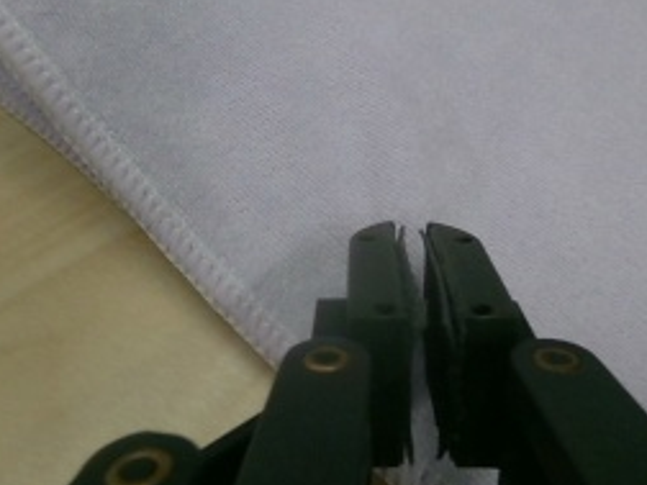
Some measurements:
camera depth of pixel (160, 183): 4 inches
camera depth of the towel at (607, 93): 6 inches
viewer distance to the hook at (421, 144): can't see any hook
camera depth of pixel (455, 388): 3 inches
